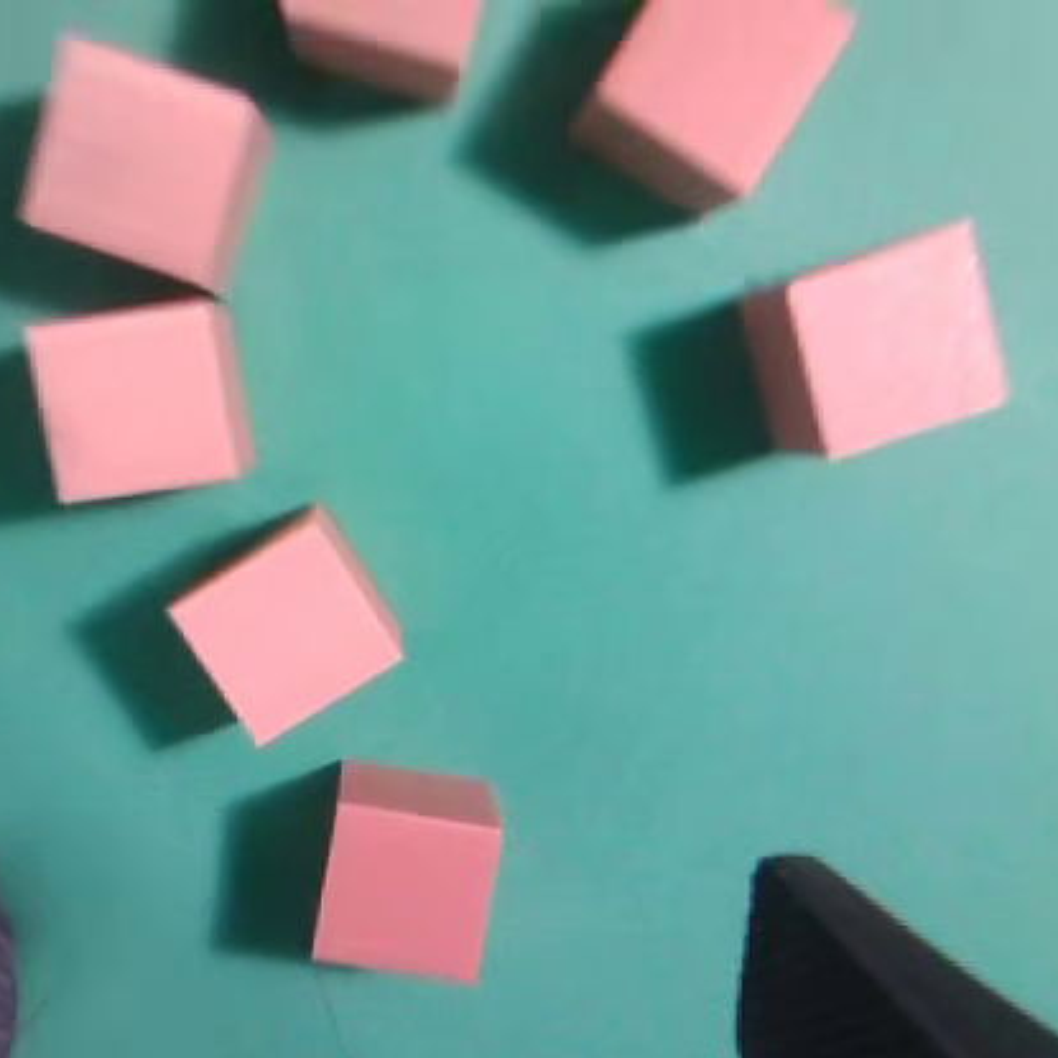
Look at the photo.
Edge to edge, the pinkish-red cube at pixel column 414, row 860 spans 2.9 centimeters.
